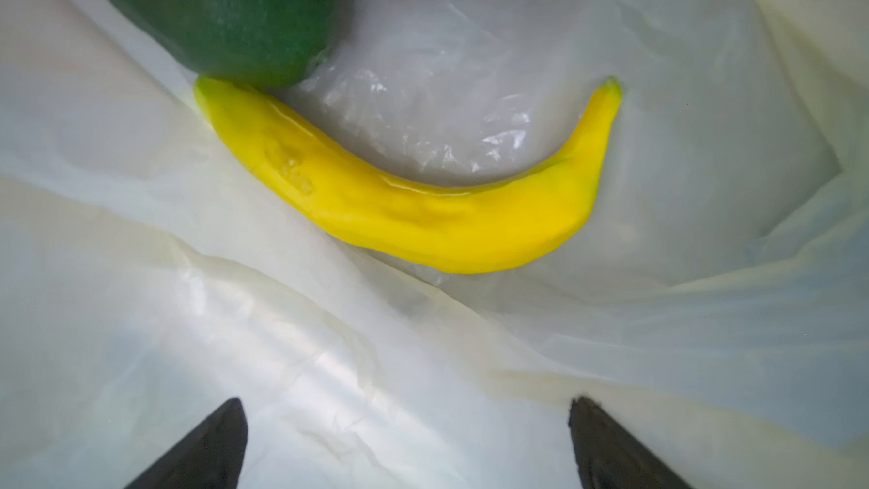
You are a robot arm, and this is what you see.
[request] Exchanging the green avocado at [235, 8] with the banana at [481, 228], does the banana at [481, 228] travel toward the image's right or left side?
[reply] left
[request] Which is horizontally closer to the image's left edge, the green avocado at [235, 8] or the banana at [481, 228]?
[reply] the green avocado
